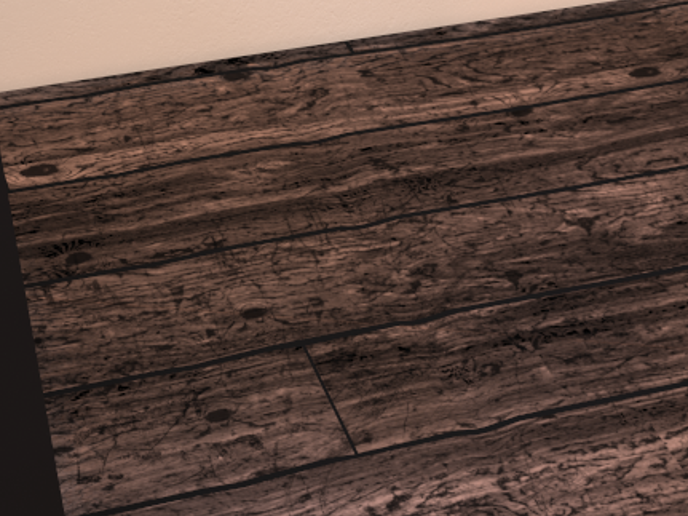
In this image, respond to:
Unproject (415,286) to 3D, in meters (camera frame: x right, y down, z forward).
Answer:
(0.10, 0.04, 1.94)

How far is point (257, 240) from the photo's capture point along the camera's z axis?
199 centimetres

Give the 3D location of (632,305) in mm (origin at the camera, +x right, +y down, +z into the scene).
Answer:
(394, 66, 1938)

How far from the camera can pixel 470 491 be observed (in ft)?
5.52

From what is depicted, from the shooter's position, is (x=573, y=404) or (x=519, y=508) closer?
(x=519, y=508)

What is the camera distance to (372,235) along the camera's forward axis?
2.02 meters

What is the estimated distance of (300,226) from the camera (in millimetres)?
2022

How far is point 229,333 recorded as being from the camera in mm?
1854

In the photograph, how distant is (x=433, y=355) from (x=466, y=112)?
0.54 meters

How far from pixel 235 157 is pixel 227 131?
62mm

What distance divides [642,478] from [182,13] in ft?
3.39

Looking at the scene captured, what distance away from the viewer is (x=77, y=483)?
1.66 m

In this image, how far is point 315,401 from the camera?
5.82ft

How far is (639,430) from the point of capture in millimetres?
1771

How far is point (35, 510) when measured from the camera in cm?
120

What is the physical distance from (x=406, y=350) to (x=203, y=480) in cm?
34

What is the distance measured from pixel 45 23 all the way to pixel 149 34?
6.5 inches

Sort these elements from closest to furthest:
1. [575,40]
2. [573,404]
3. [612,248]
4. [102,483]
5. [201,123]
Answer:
[102,483] < [573,404] < [612,248] < [201,123] < [575,40]

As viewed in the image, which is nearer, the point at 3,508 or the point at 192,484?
the point at 3,508

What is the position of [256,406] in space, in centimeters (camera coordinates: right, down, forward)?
(-11, 19, 176)

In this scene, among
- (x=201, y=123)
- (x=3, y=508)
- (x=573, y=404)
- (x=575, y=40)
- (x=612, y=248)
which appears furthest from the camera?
(x=575, y=40)

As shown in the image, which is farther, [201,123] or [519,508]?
[201,123]

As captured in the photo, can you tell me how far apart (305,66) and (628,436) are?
88 centimetres
